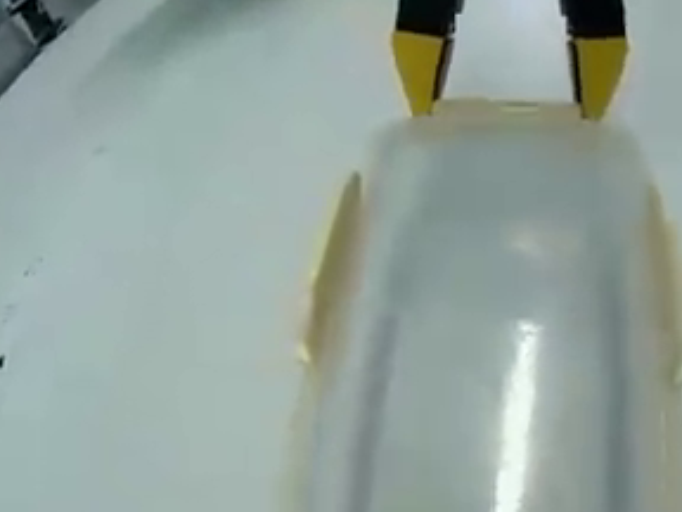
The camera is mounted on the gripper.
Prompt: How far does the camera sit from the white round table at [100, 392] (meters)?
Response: about 0.261m

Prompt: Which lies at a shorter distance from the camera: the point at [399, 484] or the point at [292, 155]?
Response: the point at [399, 484]

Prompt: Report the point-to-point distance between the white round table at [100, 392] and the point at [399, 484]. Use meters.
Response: about 0.182m

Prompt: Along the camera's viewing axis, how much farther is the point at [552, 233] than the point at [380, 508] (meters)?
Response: about 0.055m

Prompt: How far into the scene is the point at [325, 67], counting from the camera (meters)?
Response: about 0.399m

